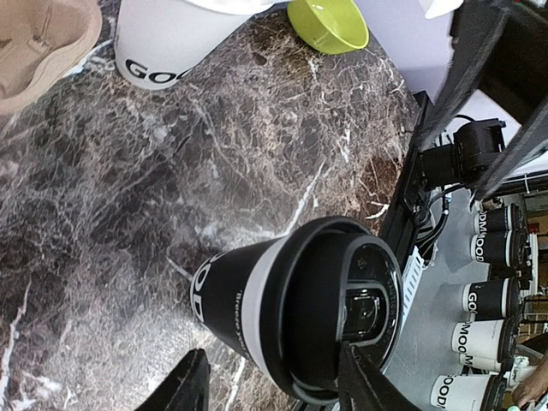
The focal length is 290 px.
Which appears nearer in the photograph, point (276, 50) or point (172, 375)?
point (172, 375)

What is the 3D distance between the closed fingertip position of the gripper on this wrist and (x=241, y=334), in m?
0.028

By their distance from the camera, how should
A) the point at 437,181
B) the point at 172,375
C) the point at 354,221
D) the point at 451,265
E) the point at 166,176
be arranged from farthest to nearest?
1. the point at 451,265
2. the point at 437,181
3. the point at 166,176
4. the point at 354,221
5. the point at 172,375

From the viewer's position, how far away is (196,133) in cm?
22.0

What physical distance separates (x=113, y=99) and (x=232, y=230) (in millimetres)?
135

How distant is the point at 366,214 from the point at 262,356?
26.3 centimetres

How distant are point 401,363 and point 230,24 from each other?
0.431 m

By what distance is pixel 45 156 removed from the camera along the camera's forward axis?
15.2cm

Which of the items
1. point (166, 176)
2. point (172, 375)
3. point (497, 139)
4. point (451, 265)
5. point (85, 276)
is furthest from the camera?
point (451, 265)

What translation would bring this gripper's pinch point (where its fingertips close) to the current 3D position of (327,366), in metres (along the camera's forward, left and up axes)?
(0.000, -0.019, -0.002)

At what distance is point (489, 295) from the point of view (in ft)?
1.501

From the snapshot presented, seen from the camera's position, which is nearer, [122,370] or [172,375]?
[172,375]

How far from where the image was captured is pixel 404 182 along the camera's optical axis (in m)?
0.389

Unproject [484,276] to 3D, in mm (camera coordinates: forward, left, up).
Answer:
(630, -588, -190)

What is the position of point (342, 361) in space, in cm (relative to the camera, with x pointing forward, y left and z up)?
(8.1, -2.4, -4.8)

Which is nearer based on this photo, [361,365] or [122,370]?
[361,365]

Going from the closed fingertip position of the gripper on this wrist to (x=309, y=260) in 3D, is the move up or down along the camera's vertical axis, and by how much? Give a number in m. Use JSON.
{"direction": "up", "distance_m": 0.033}

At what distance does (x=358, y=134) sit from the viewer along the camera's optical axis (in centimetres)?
34.4

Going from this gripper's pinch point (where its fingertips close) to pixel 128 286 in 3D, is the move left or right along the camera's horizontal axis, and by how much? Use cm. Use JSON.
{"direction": "left", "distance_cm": 9.4}

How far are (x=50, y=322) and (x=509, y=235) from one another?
0.744 metres

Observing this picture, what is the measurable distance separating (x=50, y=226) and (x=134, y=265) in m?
0.062

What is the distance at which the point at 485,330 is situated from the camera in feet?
1.360

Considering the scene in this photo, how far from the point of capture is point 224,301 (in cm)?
13.8

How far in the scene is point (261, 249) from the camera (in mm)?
139

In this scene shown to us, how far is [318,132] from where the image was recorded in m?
0.301

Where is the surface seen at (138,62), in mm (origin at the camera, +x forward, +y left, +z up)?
(163, 84, 93)

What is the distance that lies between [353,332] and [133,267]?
0.142 m
